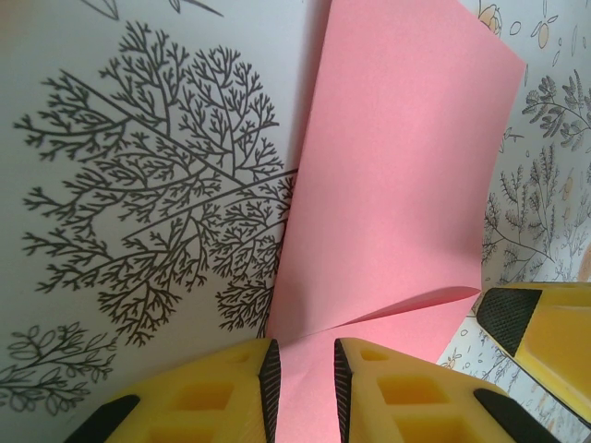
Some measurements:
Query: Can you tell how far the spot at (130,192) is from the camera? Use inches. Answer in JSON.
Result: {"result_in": 2.6}
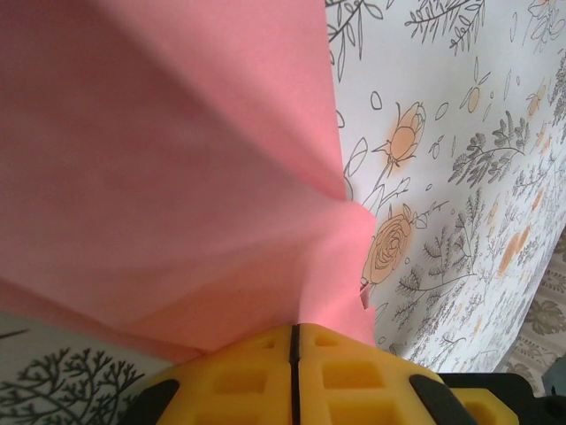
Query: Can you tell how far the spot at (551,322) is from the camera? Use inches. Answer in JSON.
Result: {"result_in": 22.7}
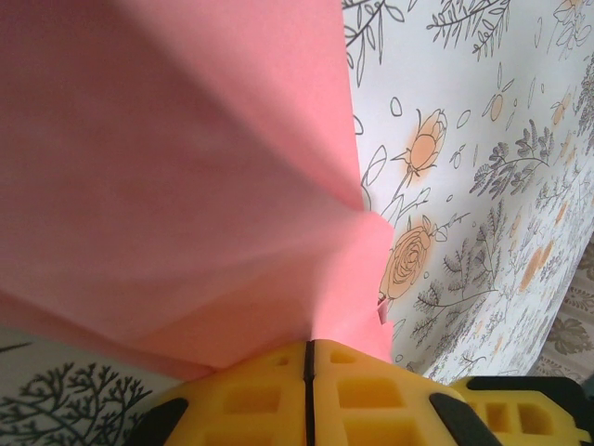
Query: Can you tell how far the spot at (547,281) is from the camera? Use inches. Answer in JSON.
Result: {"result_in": 14.6}
